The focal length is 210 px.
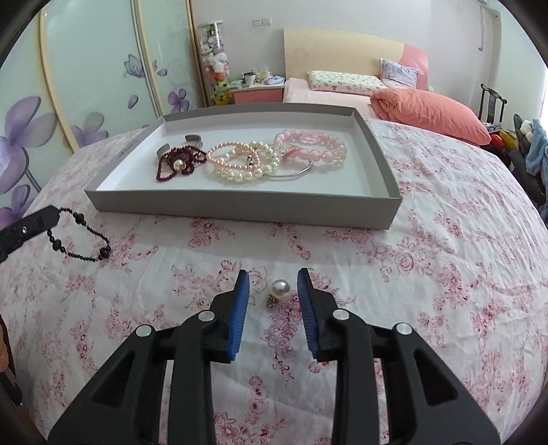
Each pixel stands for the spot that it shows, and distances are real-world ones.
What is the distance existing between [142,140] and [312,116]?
266 millimetres

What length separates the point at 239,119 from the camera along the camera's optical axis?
0.298 meters

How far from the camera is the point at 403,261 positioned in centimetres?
13.6

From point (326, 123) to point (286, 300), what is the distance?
0.842 ft

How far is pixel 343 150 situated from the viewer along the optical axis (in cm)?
22.0

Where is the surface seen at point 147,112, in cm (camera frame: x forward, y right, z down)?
(113.8, -88.7, -77.2)

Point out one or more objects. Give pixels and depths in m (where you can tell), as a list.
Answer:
- shallow grey tray [240,207]: 0.157 m
- flowered cloth [428,274]: 0.125 m
- black bead bracelet [81,240]
- round pearl pendant [279,289]: 0.124 m

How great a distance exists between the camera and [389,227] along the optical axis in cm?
15.8

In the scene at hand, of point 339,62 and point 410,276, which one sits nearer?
point 410,276

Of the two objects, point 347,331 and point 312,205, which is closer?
point 347,331

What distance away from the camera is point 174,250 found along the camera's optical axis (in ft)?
0.514

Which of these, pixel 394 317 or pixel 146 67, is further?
pixel 146 67

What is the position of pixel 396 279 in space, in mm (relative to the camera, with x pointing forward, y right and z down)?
(127, 87, 41)

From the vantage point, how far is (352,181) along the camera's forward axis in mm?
196

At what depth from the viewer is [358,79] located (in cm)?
138.2

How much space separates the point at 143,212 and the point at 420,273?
25.0cm

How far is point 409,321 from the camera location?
10.6cm

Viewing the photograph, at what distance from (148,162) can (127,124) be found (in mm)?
1163
